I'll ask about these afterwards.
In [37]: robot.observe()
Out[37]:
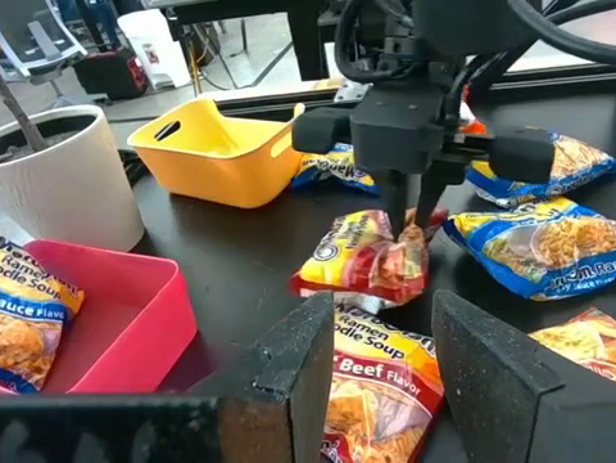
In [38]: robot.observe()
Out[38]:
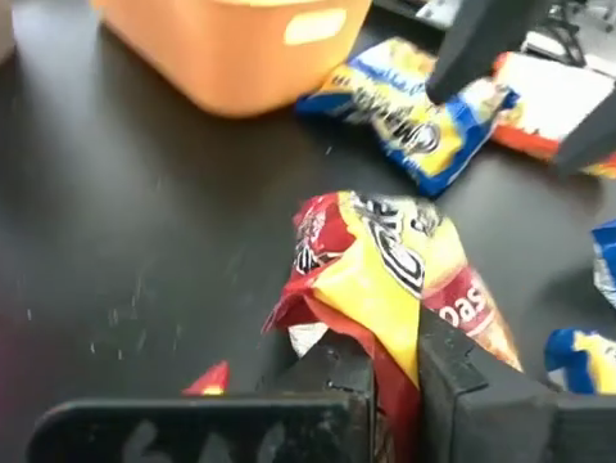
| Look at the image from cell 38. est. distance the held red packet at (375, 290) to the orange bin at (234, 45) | 7.4 inches |
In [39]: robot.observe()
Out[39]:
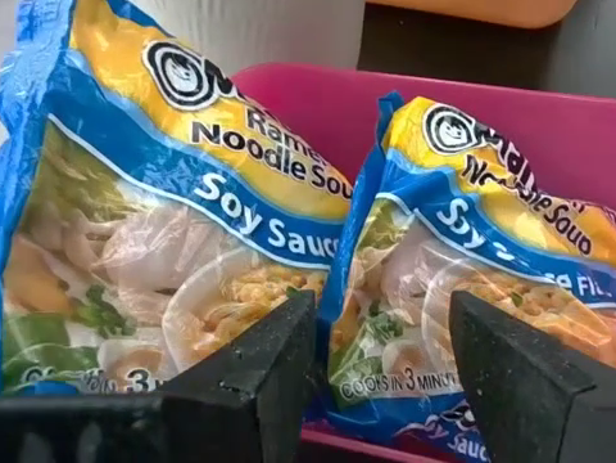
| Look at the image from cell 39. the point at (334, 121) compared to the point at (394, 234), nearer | The point at (394, 234) |
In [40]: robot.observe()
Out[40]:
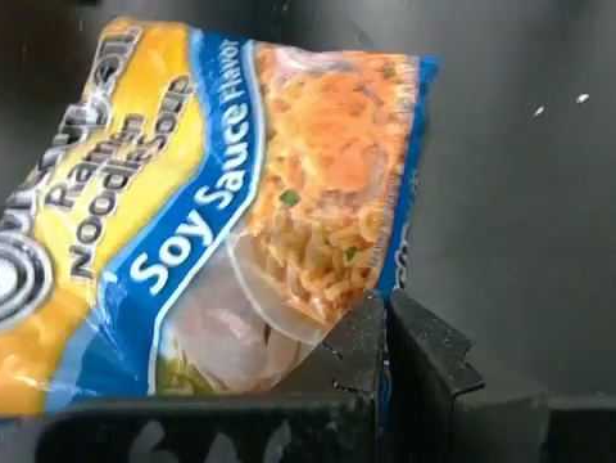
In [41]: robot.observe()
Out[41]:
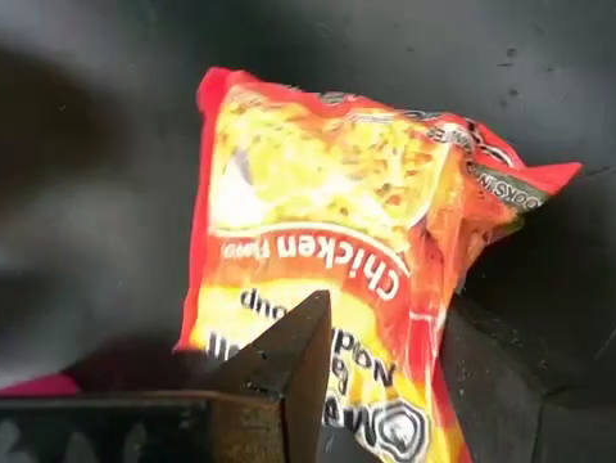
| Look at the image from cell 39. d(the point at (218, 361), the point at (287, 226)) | 2.4 inches |
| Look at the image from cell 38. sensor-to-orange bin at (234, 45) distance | 9.0 inches |
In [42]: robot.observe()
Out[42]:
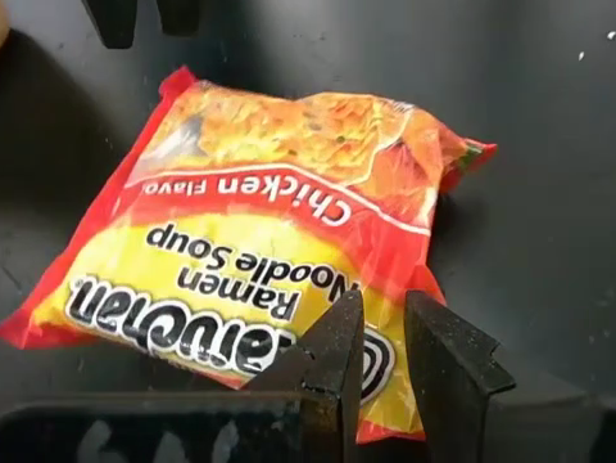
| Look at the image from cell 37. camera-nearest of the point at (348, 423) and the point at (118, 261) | The point at (348, 423) |
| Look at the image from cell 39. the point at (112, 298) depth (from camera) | 4.4 inches |
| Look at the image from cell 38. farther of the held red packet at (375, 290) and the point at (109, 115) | The point at (109, 115) |
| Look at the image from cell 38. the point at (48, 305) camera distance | 6.7 inches |
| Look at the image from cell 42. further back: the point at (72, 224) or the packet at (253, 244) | The point at (72, 224) |
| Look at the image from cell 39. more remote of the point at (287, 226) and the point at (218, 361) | The point at (287, 226) |
